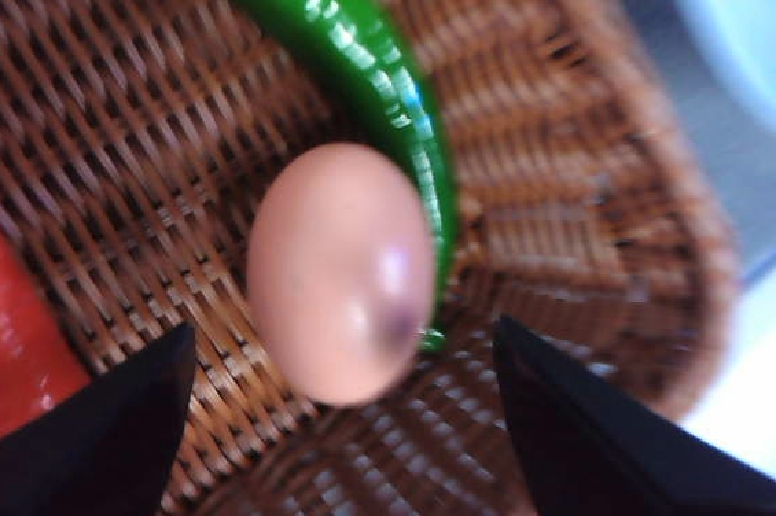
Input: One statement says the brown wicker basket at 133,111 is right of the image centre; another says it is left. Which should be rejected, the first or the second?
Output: the first
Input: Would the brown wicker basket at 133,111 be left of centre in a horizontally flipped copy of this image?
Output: no
